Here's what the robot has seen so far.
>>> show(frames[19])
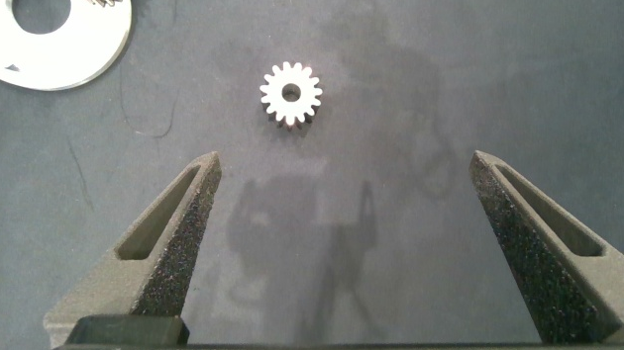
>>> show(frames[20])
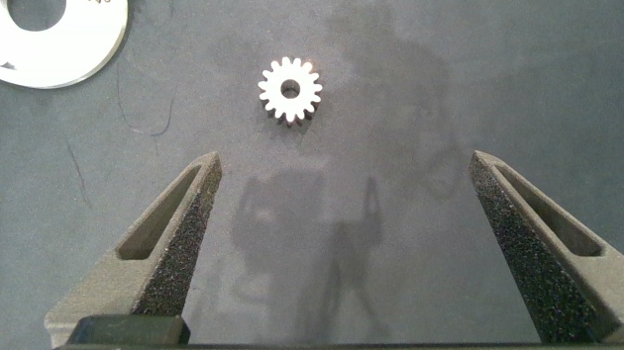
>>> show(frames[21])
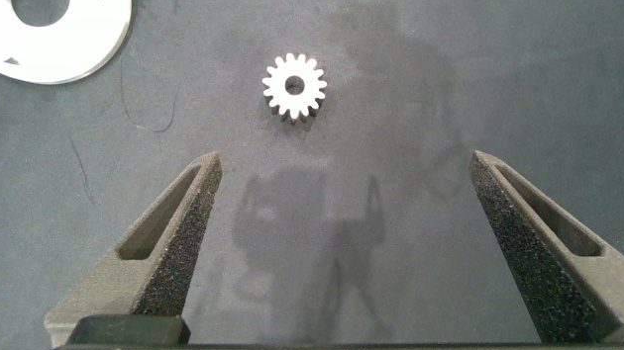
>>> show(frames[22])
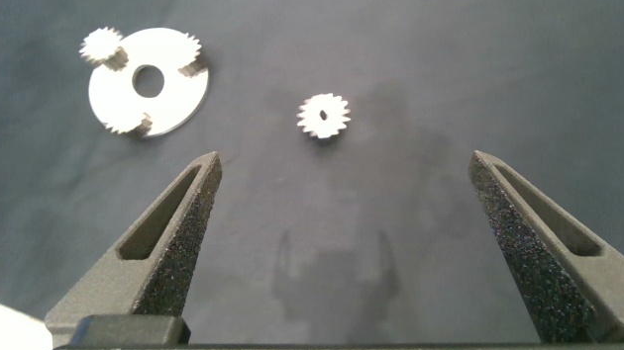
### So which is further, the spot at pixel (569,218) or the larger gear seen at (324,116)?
larger gear seen at (324,116)

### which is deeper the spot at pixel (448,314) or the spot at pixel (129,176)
spot at pixel (129,176)

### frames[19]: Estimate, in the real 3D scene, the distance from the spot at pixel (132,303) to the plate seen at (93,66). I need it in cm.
27.8

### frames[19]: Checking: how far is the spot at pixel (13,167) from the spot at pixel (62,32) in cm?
12.1

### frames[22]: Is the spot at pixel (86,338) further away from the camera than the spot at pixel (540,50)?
no

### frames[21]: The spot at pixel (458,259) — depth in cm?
29.1

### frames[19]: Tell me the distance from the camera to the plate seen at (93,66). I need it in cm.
27.1

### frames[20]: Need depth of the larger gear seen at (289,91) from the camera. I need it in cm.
27.5

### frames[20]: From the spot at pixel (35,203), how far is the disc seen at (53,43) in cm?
13.4

